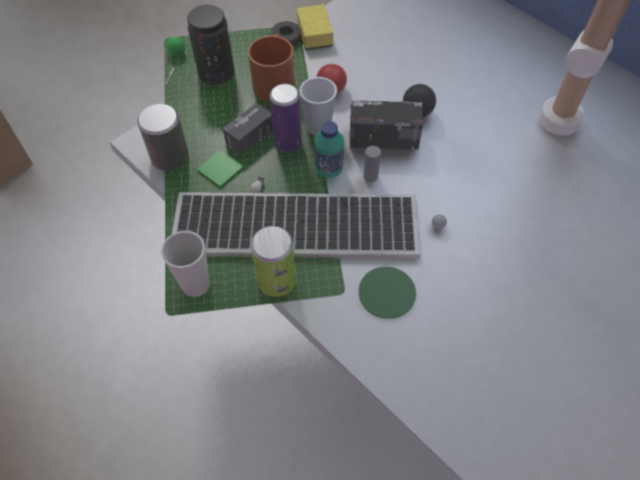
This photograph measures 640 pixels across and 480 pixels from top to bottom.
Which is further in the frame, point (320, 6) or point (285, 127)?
point (320, 6)

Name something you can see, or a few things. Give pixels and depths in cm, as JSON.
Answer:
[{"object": "cylinder", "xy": [372, 163], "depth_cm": 115.8}, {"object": "ball", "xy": [422, 97], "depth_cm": 123.8}]

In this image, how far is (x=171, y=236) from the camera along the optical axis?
1.008m

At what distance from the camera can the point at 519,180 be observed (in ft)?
3.953

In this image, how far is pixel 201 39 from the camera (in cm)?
124.1

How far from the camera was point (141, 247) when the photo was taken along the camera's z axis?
1956 millimetres

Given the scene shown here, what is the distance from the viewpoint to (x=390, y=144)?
123.8 centimetres

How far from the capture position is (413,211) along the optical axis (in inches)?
45.35

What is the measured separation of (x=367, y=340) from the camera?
3.394 feet

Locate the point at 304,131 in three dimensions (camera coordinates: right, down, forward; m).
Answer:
(-0.031, -0.215, 1.275)

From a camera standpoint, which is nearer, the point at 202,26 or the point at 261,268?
the point at 261,268

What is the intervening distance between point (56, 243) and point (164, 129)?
100.8 cm

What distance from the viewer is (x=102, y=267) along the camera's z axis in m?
1.919

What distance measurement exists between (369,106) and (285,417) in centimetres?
86.6

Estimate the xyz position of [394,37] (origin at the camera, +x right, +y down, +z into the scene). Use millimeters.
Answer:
(164, -447, 1421)

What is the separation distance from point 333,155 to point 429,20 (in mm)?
503

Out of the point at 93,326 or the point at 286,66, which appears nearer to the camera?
the point at 286,66

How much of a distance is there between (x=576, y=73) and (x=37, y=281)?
60.98 inches
